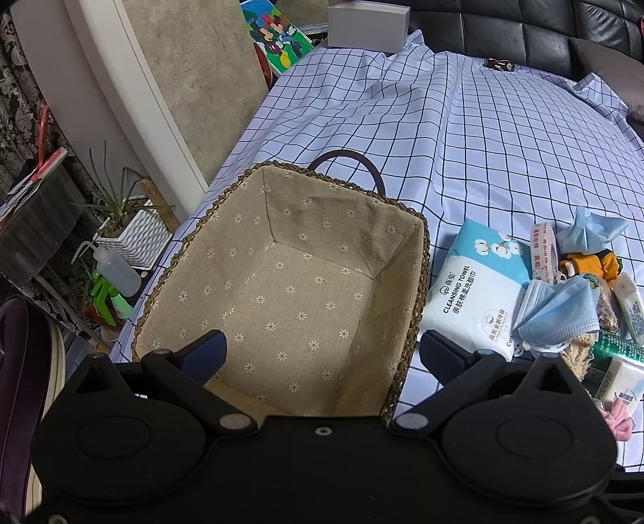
I'd like to know which is nearer the camera: the spot at (366,482) or the lined basket at (419,282).
Answer: spot at (366,482)
I'd like to know which is nearer the camera: the spot at (240,114) or the spot at (113,190).
Answer: spot at (113,190)
I'd like to know which is nearer the camera: the spot at (404,329) or the spot at (397,157).
Answer: spot at (404,329)
I'd like to know which is nearer the camera: the spot at (194,321) or the spot at (385,99).
Answer: spot at (194,321)
